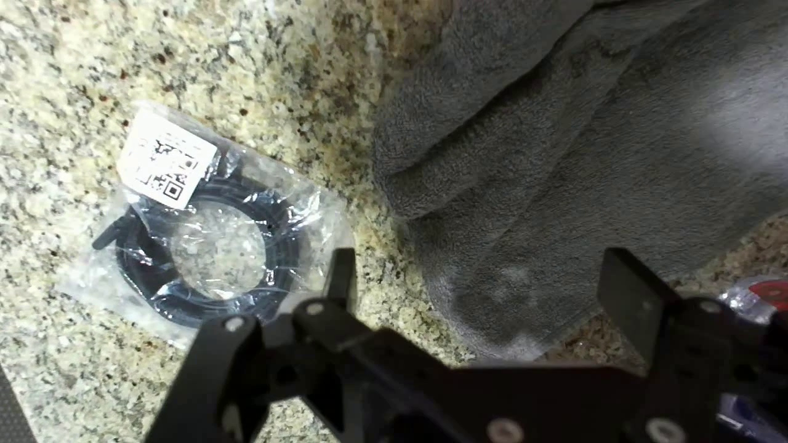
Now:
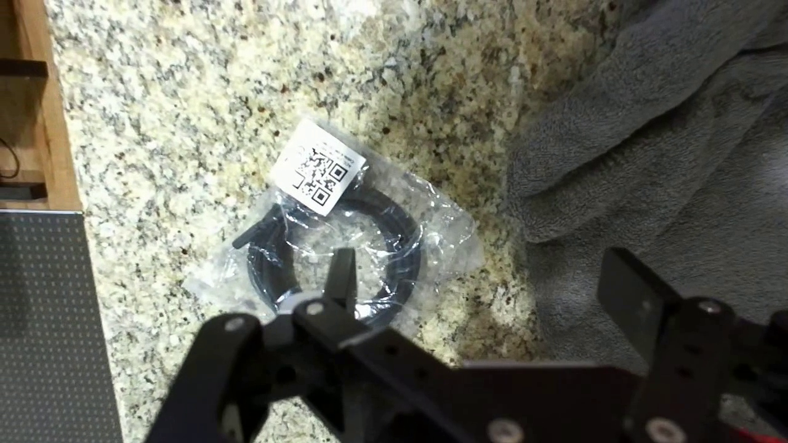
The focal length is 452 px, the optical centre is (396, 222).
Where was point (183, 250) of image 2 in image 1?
[52, 252]
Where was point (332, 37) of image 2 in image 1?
[165, 13]
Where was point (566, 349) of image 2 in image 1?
[456, 318]
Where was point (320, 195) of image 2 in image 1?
[172, 190]
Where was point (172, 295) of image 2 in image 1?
[51, 298]
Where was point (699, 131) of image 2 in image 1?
[555, 96]
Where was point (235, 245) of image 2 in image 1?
[95, 246]
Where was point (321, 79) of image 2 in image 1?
[162, 60]
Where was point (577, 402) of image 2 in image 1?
on the gripper
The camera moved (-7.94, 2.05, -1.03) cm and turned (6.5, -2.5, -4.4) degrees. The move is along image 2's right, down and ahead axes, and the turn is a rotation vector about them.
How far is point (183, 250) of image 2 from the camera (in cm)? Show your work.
Match in image 1: (52, 252)
Lens distortion: small
Without the rotation = (52, 252) rotated by (-6.5, 2.5, 4.4) degrees = (76, 277)
Shift in x = 76 - 183 = -107 px
Pixels from centre = 76 - 396 = -320 px
Depth = (focal length · move right - pixels from centre · move ahead) / shift = (452 · (-7.94) - (-320) · (-1.03)) / (-107) = (-3588.88 - 329.6) / (-107) = -3918.48 / (-107) = 36.6 cm
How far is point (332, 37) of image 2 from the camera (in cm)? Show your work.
Match in image 1: (165, 13)
Lens distortion: small
Without the rotation = (165, 13) rotated by (-6.5, 2.5, 4.4) degrees = (213, 61)
Shift in x = 213 - 332 = -119 px
Pixels from centre = 213 - 396 = -183 px
Depth = (focal length · move right - pixels from centre · move ahead) / shift = (452 · (-7.94) - (-183) · (-1.03)) / (-119) = (-3588.88 - 188.49) / (-119) = -3777.37 / (-119) = 31.7 cm
